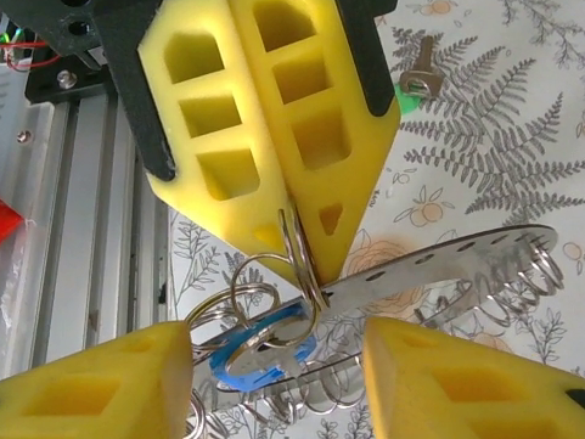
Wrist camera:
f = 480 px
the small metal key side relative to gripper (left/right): Right
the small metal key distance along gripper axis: 21 cm
